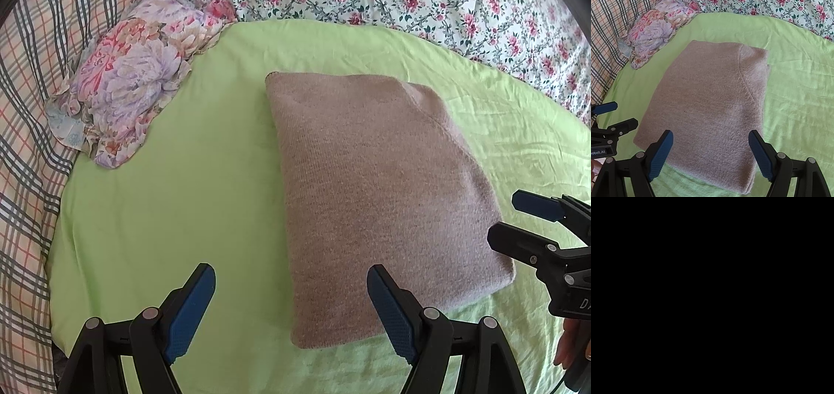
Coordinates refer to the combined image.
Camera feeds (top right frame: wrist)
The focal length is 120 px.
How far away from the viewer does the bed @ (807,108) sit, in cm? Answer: Around 18.5 centimeters
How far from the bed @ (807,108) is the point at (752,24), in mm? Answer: Around 301 millimeters
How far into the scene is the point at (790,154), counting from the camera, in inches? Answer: Around 5.9 inches
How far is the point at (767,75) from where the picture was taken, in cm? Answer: Around 23.6 centimeters
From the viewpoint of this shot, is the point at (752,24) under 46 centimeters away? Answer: Yes
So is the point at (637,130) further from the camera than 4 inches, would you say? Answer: Yes
